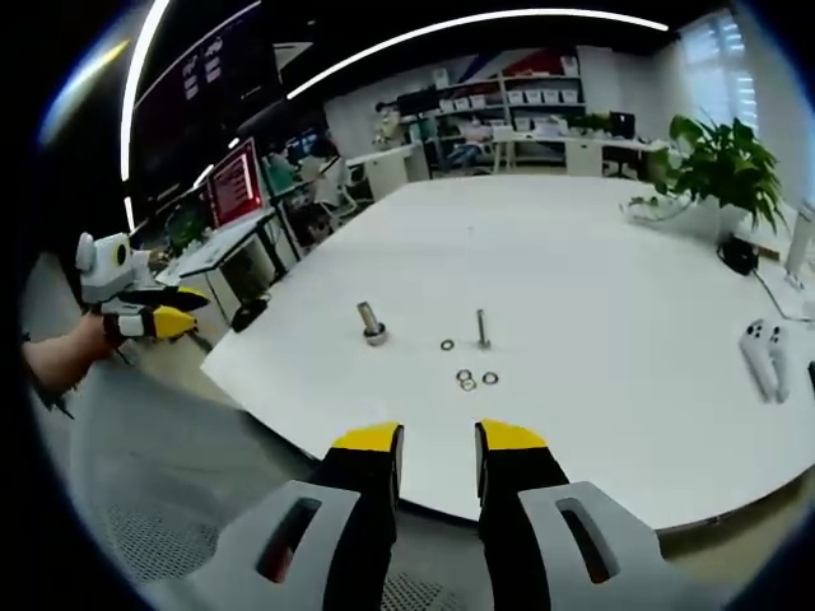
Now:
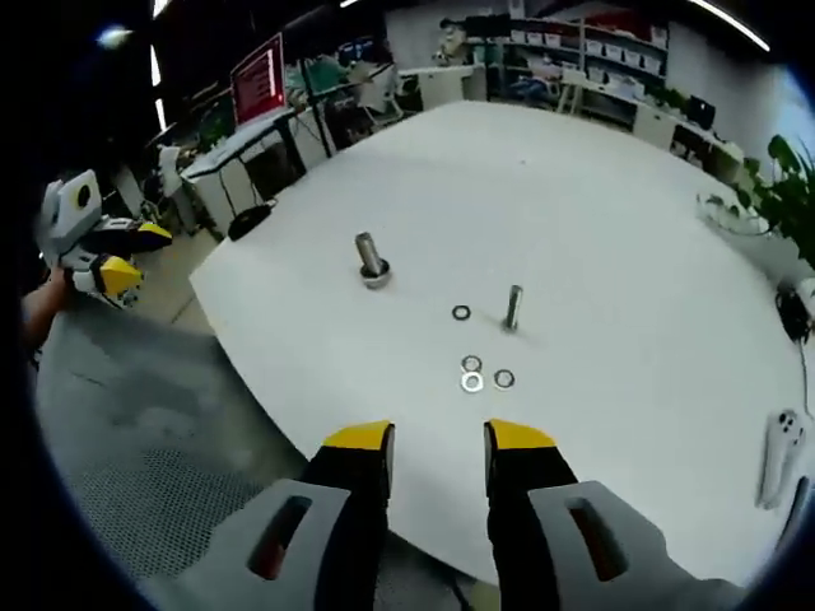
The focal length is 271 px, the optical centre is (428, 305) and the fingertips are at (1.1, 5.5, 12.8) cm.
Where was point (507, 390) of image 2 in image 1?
[494, 385]
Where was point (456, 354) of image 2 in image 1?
[449, 373]
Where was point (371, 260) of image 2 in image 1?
[371, 322]
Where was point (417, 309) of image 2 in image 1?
[411, 352]
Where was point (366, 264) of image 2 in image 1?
[367, 326]
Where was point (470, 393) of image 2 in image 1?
[467, 393]
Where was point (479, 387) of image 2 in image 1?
[473, 388]
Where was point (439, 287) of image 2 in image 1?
[426, 332]
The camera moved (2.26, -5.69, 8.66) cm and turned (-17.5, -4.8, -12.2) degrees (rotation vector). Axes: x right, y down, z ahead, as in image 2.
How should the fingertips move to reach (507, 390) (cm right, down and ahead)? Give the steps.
In image 1: (494, 385)
Lens distortion: small
Corrected for the turn = (494, 385) rotated by (17.5, 4.8, 12.2) degrees = (505, 315)
Disparity in y = 315 - 390 = -75 px
Pixels from centre = 315 - 305 = 10 px
Depth = (focal length * move down - pixels from centre * move ahead) / disparity = (271 * (-5.69) - 10 * 8.66) / (-75) = (-1541.99 - 86.6) / (-75) = -1628.59 / (-75) = 21.7 cm
Right of the camera: about 6.8 cm
Down from the camera: about 7.2 cm
Offset = (right, down, depth) - fingertips = (6.8, 7.2, 21.7) - (1.1, 5.5, 12.8) = (5.7, 1.7, 8.9) cm
Would closing now pinch that exact spot? no
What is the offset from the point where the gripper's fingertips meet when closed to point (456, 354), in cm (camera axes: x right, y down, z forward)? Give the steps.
In image 1: (449, 373)
Lens distortion: small
Corrected for the turn = (449, 373) rotated by (17.5, 4.8, 12.2) degrees = (465, 295)
Disparity in y = 295 - 354 = -59 px
Pixels from centre = 295 - 305 = -10 px
Depth = (focal length * move down - pixels from centre * move ahead) / disparity = (271 * (-5.69) - (-10) * 8.66) / (-59) = (-1541.99 - (-86.6)) / (-59) = -1455.39 / (-59) = 24.7 cm
Right of the camera = (x - centre x) * depth / focal length = (456 - 428) * 24.7 / 271 = 2.6 cm
Down from the camera = (y - centre y) * depth / focal length = (354 - 305) * 24.7 / 271 = 4.5 cm
Offset = (right, down, depth) - fingertips = (2.6, 4.5, 24.7) - (1.1, 5.5, 12.8) = (1.5, -1.0, 11.9) cm
Would closing now pinch that exact spot? no
